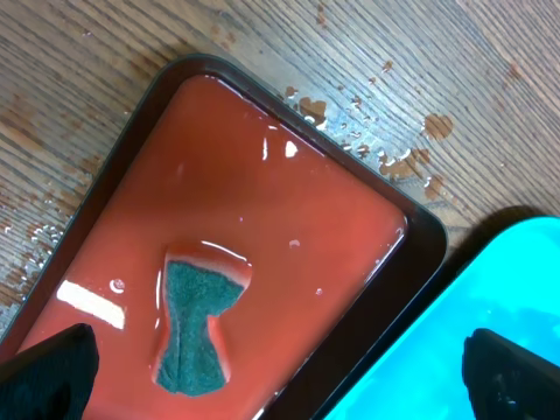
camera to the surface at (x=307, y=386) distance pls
263 millimetres
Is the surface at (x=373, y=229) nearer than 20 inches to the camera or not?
yep
